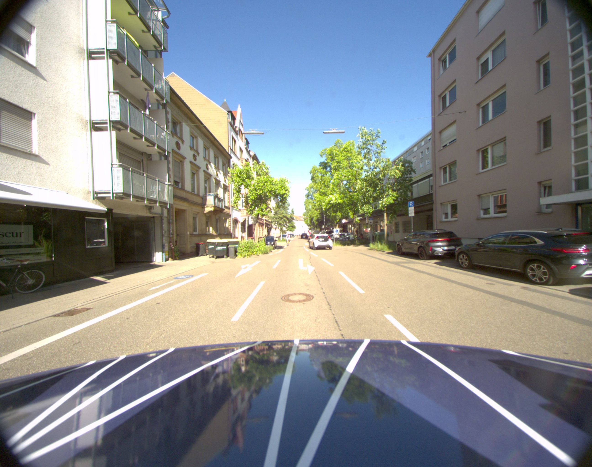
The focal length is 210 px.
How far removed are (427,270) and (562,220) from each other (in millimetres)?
5760

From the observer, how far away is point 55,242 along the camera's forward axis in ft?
23.0

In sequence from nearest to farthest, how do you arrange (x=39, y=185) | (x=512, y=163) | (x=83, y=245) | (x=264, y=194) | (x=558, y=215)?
(x=39, y=185) < (x=83, y=245) < (x=558, y=215) < (x=512, y=163) < (x=264, y=194)

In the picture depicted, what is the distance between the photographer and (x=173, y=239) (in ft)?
44.0

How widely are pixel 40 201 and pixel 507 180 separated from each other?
19.0 m

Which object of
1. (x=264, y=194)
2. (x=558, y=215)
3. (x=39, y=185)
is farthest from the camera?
(x=264, y=194)

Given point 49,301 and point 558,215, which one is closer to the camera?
point 49,301

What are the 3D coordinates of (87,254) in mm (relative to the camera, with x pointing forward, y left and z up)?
(8066, 8153, -729)

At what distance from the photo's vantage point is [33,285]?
619 cm

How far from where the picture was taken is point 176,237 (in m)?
15.0

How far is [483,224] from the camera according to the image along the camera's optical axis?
12.3 m

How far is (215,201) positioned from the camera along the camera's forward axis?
18138mm

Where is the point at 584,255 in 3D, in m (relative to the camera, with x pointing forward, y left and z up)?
(5.04, -6.97, -0.48)

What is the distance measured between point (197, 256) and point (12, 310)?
10.7 meters

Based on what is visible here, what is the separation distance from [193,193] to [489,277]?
1878cm

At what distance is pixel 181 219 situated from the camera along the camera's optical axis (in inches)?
596

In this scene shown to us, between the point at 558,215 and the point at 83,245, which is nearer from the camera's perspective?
the point at 83,245

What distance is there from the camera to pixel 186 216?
15.1 metres

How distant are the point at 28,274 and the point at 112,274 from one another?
10.5 feet

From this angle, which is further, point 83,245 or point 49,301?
point 83,245

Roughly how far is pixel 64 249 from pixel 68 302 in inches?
104

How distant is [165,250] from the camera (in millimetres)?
12808

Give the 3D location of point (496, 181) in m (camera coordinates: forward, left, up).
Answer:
(11.48, -11.00, 3.00)
